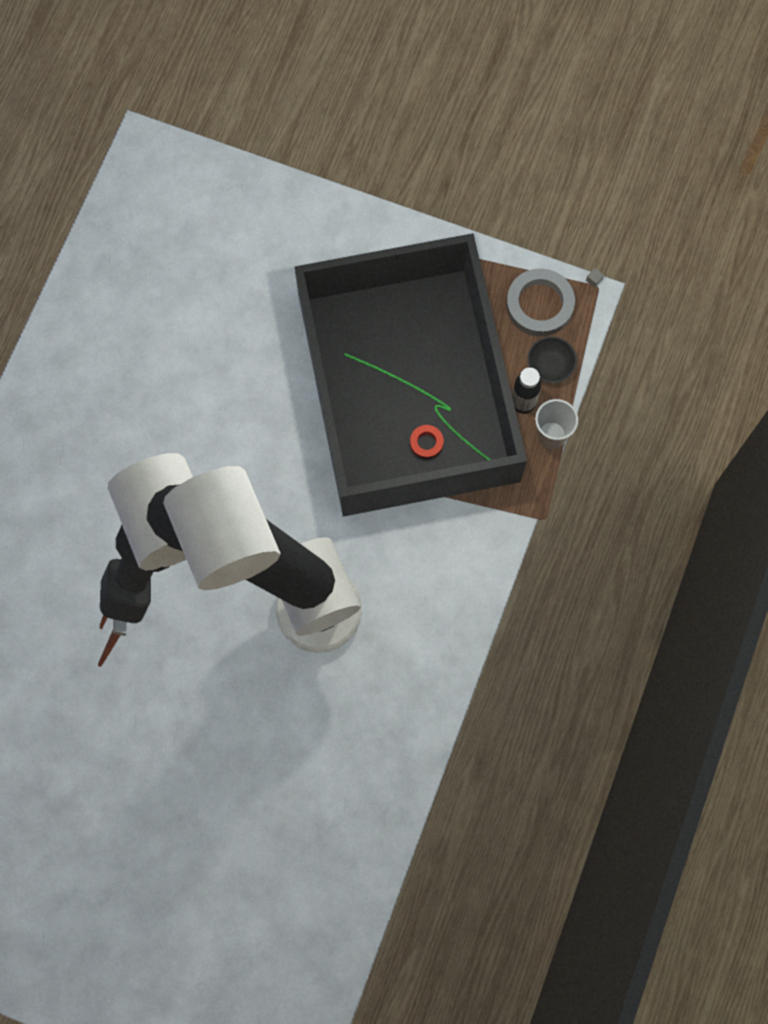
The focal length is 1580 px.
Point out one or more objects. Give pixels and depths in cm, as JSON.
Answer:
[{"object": "bowl", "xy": [552, 359], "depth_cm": 265.7}]

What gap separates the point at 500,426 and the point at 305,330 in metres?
0.368

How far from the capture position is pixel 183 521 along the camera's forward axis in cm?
185.4

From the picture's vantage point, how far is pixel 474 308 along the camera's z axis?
2.660 meters

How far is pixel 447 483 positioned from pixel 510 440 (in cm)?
12.4

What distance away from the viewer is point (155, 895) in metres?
2.434

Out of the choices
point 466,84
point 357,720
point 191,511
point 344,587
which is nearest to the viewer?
point 191,511

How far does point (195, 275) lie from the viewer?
2705mm

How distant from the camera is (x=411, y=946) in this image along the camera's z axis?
323.5 centimetres

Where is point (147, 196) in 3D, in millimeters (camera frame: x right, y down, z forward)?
(-412, -549, 2744)

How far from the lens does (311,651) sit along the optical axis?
252.2 centimetres

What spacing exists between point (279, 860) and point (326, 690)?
0.901 ft

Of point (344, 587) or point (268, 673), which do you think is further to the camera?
point (268, 673)

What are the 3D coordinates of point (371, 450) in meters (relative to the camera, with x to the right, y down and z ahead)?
(-0.021, -0.102, 2.617)

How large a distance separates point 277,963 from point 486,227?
1.882 metres

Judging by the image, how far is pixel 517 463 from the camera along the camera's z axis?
8.175ft

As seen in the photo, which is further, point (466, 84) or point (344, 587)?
point (466, 84)

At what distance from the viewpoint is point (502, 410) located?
256.1 cm
